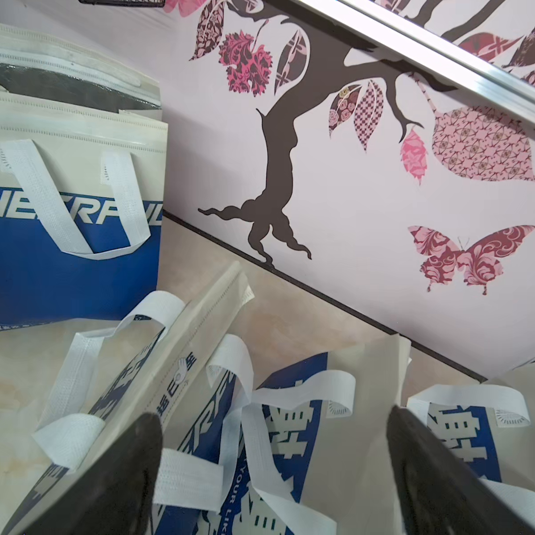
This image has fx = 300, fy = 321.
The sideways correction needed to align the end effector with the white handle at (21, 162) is 9 in left.
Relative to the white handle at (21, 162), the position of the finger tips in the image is lower.
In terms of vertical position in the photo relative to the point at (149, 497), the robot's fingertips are further up.
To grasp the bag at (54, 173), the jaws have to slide left.
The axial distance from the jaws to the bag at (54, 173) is 9 in.
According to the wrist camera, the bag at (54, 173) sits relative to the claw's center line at 1 in up.
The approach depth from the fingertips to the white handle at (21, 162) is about 8 in.
